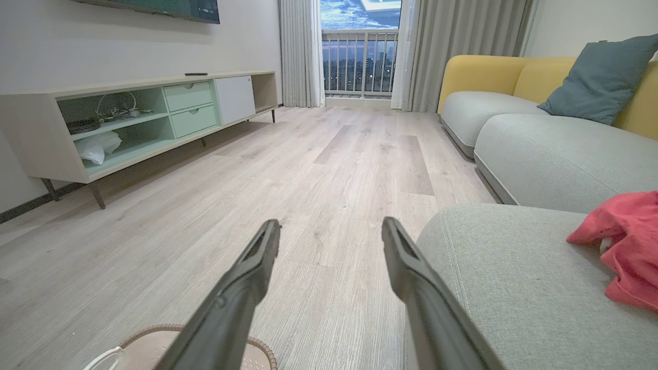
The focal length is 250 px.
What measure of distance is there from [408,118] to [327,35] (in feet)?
5.871

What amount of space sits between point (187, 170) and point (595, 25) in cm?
317.4

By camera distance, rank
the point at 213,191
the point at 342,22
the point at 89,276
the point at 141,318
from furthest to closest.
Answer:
1. the point at 342,22
2. the point at 213,191
3. the point at 89,276
4. the point at 141,318

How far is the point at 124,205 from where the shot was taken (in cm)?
118.5

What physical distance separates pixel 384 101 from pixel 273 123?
1813 millimetres

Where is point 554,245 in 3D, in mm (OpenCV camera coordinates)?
(310, 82, 344)

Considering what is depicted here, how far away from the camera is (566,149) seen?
0.821m

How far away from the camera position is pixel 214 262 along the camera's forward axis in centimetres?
84.4

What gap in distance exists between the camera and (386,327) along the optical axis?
0.640 meters

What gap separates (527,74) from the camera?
7.171ft

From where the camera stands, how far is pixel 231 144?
2.080 m

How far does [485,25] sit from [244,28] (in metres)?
2.880

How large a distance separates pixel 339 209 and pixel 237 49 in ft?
7.527

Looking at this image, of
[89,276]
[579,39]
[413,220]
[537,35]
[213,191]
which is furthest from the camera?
[537,35]

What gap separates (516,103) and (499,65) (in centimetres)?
100.6

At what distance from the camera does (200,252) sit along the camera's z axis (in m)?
0.892

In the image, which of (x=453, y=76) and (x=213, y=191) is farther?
(x=453, y=76)

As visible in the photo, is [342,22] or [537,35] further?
[342,22]

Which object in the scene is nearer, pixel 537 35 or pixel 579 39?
pixel 579 39

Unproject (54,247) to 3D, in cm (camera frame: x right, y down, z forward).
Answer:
(-101.1, 22.9, 90.9)

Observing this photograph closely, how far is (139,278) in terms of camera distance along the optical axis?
782 millimetres

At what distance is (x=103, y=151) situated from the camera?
1138mm

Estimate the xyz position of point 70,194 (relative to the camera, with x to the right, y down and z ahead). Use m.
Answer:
(-1.332, 0.044, 1.284)
